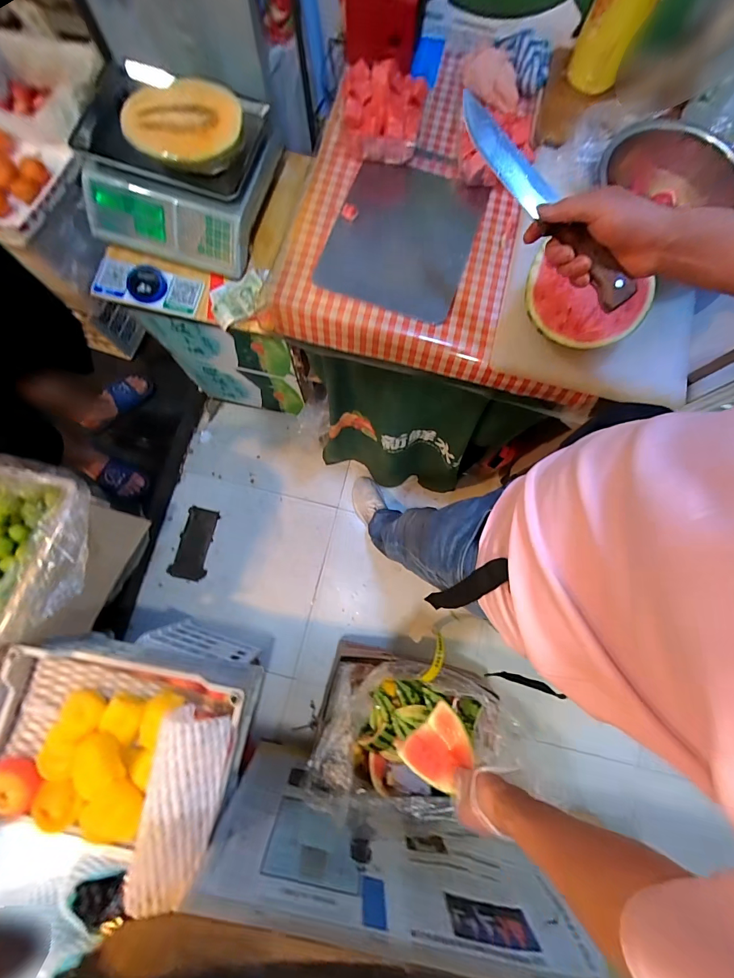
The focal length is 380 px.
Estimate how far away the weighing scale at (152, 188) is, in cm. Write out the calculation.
Opposite edges: (71, 136), (265, 201)
Actual size across the view ≈ 43.4 cm
Size in the image = √((265 - 71)² + (201 - 136)²) = 205 px
Depth = focal length · actual size / size in the image = 380 · 43.4 / 205 = 80.4 cm
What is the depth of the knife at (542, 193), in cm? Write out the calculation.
Opposite edges: (461, 110), (625, 302)
Actual size across the view ≈ 29.1 cm
Size in the image = √((625 - 461)² + (302 - 110)²) = 253 px
Depth = focal length · actual size / size in the image = 380 · 29.1 / 253 = 43.7 cm
